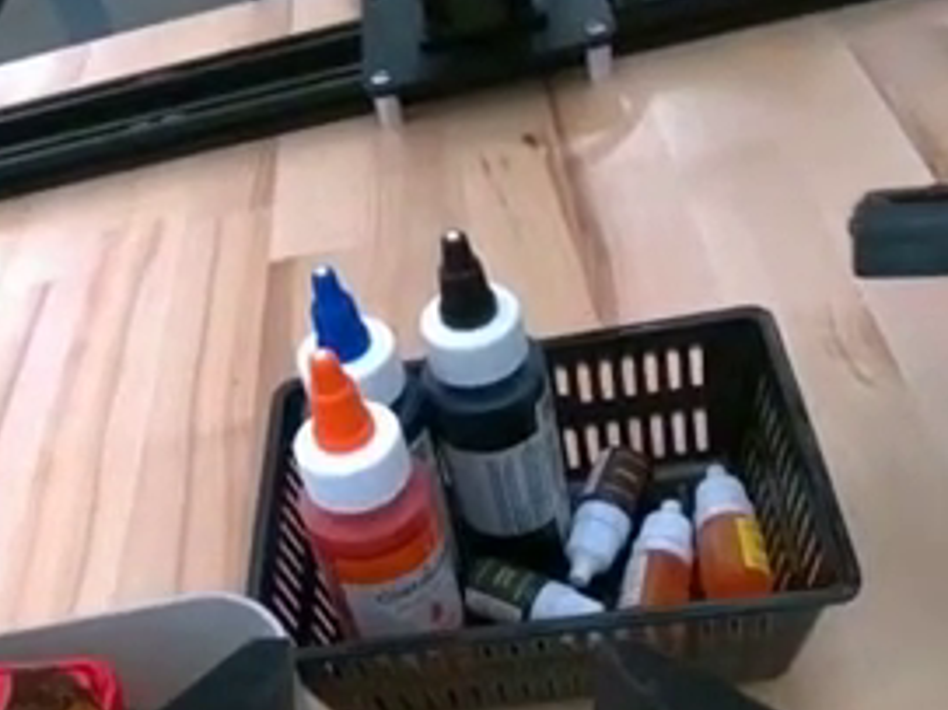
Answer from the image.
Q: Is the white cap at <474, 355> located up or down from the small bottle at <383, 547>, as seen in the picture?
A: Up
Q: In terms of the image's left and right, which way does the basket at <676, 389> go to reach the small bottle at <383, 547>?
A: Left
Q: Does the small bottle at <383, 547> measure wider than 1cm? Write 1 for yes and 0 for no.
A: 1
Q: Which horizontal direction does the white cap at <474, 355> take toward the basket at <676, 389> in this image, right or left?
A: Right
